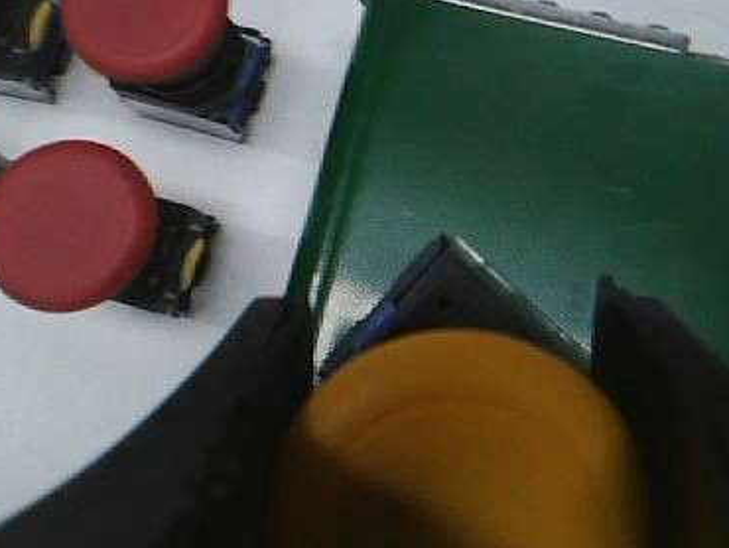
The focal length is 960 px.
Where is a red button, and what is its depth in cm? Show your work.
Pixel: (67, 215)
Edges: (67, 140), (67, 310)
Size in the image = 310 − 140 = 170 px
Actual size ≈ 3.7 cm
Depth = focal length × actual size ÷ size in the image = 960 × 3.7 ÷ 170 = 20.9 cm
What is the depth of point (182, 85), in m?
0.25
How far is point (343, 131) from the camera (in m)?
0.23
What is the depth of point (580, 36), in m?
0.23
